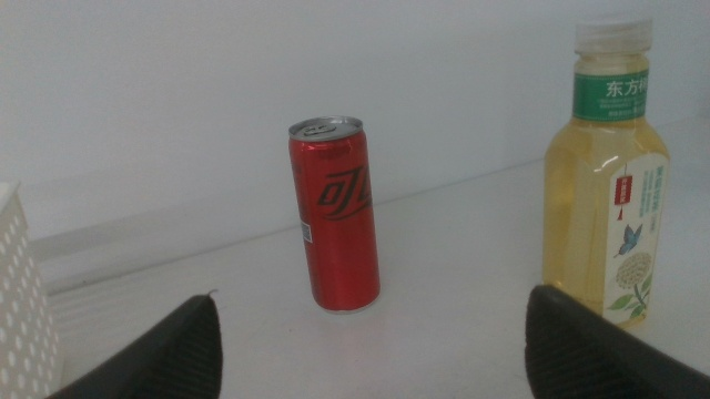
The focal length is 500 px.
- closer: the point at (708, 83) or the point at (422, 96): point at (422, 96)
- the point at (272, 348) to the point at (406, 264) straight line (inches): 6.0
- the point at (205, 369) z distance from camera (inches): 4.3
